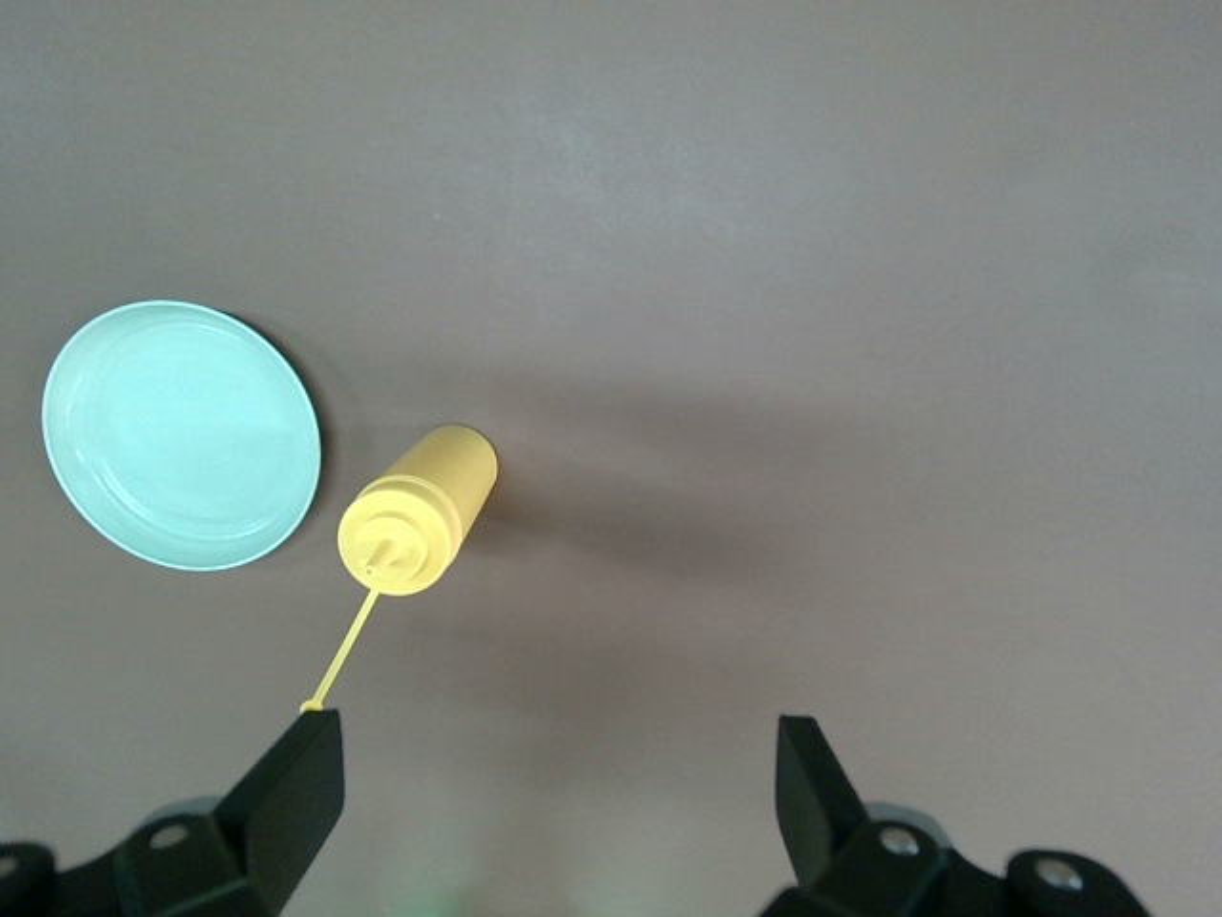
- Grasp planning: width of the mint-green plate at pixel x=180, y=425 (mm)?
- I'd put it at 200 mm.
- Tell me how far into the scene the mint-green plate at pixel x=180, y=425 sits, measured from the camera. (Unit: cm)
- The depth is 54.6 cm.
